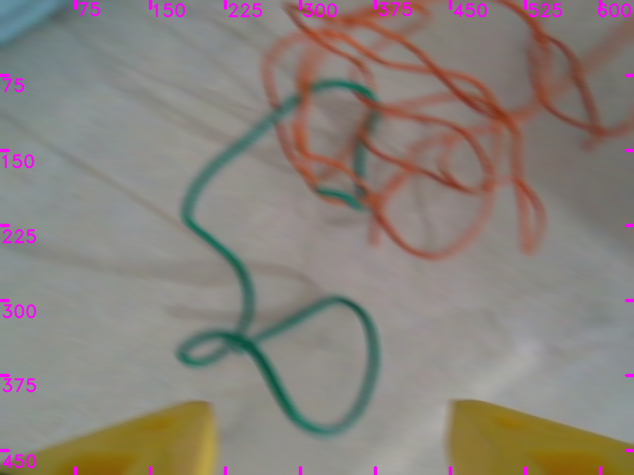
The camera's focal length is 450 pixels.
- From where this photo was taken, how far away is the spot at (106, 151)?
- 19.0cm
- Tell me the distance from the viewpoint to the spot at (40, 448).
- 17.6cm
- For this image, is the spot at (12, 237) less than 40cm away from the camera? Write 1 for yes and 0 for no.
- 1
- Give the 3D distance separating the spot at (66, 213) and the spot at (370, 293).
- 13.0cm
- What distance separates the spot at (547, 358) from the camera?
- 20.3cm
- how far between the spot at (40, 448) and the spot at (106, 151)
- 12.1cm
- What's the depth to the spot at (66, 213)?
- 18.6cm
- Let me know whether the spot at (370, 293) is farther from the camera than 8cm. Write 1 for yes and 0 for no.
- 1
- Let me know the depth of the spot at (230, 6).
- 20.2cm
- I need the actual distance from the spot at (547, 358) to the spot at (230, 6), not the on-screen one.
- 21.3cm
